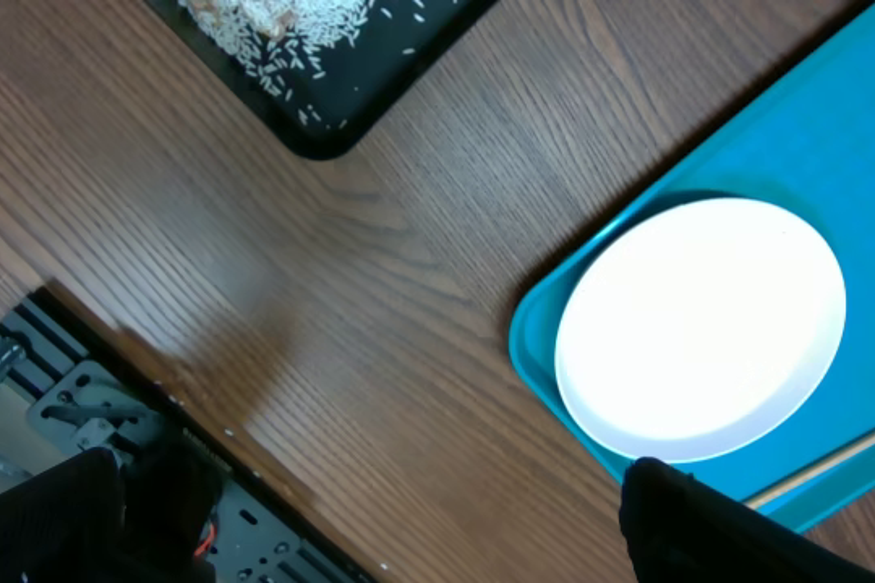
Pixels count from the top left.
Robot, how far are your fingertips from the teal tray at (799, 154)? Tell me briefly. About 36.8 centimetres from the teal tray at (799, 154).
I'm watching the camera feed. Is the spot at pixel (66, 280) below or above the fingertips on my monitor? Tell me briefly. In the image, the spot at pixel (66, 280) is above the fingertips.
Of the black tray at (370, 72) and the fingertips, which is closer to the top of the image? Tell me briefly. The black tray at (370, 72) is closer to the top edge than the fingertips.
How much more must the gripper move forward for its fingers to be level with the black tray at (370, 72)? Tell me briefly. Roughly 25.2 centimetres ahead of the tips.
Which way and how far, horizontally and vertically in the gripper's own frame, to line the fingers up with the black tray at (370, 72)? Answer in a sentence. The gripper should go 0.3 centimetres to the left and 5.4 centimetres up.
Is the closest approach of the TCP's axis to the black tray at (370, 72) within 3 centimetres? No.
